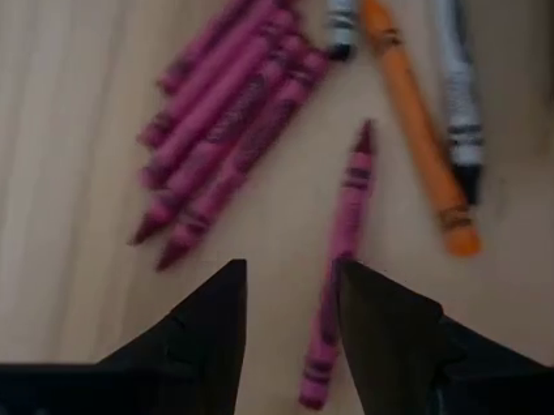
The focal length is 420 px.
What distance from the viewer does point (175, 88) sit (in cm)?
14.7

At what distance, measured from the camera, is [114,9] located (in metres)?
0.161

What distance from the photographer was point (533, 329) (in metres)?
0.127

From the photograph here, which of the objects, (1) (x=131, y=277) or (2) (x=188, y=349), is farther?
(1) (x=131, y=277)

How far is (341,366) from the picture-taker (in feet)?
0.440

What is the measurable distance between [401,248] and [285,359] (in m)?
0.051

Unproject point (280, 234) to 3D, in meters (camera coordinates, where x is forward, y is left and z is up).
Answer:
(0.141, -0.001, -0.009)

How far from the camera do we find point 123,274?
14.8 cm

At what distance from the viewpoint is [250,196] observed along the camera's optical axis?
0.473ft

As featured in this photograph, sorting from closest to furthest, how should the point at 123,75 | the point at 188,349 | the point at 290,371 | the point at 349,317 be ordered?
the point at 188,349
the point at 349,317
the point at 290,371
the point at 123,75

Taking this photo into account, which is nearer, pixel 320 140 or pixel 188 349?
pixel 188 349

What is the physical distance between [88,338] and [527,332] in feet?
0.469

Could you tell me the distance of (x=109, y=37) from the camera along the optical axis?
160 millimetres

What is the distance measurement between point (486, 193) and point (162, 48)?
123 millimetres

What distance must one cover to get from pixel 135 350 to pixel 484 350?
0.167ft

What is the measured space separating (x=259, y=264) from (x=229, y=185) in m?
0.028

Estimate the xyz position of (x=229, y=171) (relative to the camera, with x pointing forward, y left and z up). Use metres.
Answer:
(0.140, 0.016, 0.012)

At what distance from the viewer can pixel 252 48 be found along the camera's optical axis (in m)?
0.145

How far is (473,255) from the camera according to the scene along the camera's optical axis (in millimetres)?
131

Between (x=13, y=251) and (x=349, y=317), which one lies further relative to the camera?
(x=13, y=251)

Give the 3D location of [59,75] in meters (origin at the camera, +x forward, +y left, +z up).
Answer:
(0.161, 0.085, 0.052)

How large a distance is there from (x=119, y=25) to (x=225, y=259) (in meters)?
0.099

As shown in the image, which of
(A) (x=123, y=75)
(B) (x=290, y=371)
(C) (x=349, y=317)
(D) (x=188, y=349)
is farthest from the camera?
(A) (x=123, y=75)
